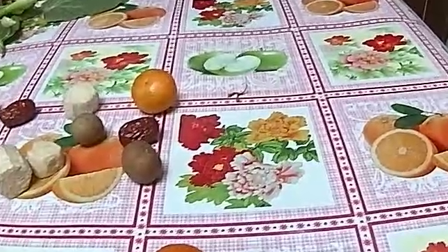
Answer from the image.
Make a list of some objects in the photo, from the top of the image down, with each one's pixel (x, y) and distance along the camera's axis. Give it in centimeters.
1. orange tangerine: [153, 91], 29.3 cm
2. beige food chunk: [78, 99], 30.2 cm
3. orange tangerine: [378, 125], 27.0 cm
4. brown round nut: [146, 129], 27.5 cm
5. brown round nut: [88, 130], 27.8 cm
6. orange tangerine: [399, 152], 24.7 cm
7. beige food chunk: [44, 158], 26.2 cm
8. brown round nut: [142, 163], 24.6 cm
9. orange tangerine: [91, 186], 25.9 cm

